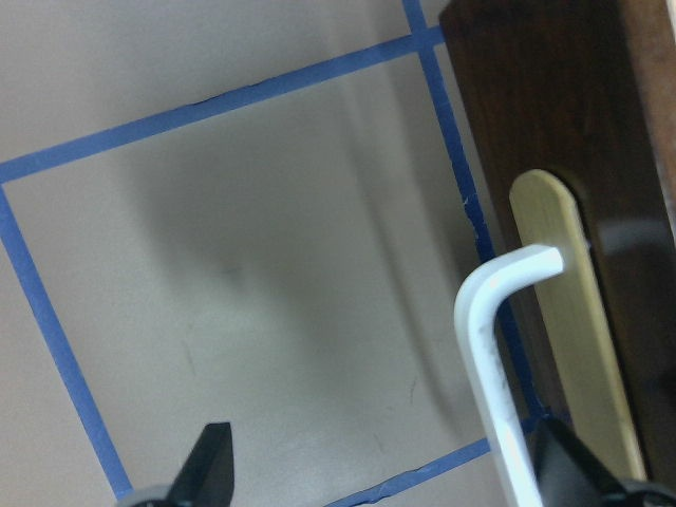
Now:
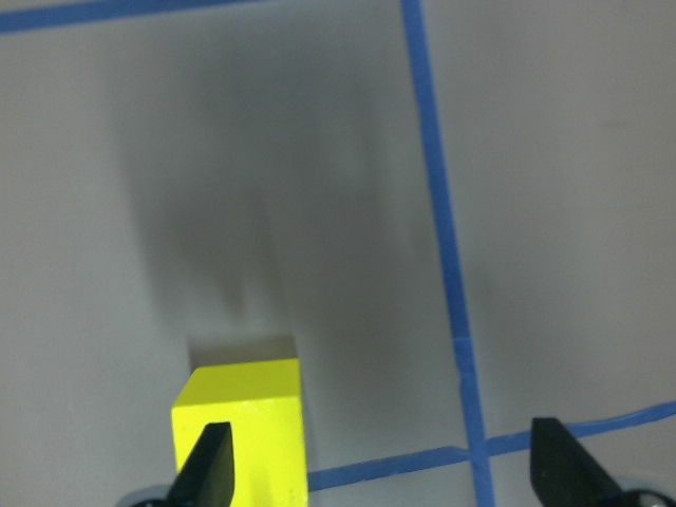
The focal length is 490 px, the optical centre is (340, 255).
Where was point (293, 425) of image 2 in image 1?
out of view
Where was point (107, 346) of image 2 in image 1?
out of view
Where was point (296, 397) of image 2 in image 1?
out of view
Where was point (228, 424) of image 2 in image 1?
on the gripper
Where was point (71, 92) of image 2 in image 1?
out of view
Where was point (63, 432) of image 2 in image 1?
out of view
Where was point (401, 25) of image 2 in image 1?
out of view
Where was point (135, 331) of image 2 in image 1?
out of view
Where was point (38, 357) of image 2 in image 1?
out of view
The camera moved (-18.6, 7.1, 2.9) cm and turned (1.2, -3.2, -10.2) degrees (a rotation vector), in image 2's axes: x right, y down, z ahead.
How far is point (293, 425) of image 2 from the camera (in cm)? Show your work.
In image 1: out of view, so can't triangulate
Estimated depth ≈ 19.1 cm
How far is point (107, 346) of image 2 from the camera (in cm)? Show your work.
In image 1: out of view, so can't triangulate
Estimated depth ≈ 23.1 cm
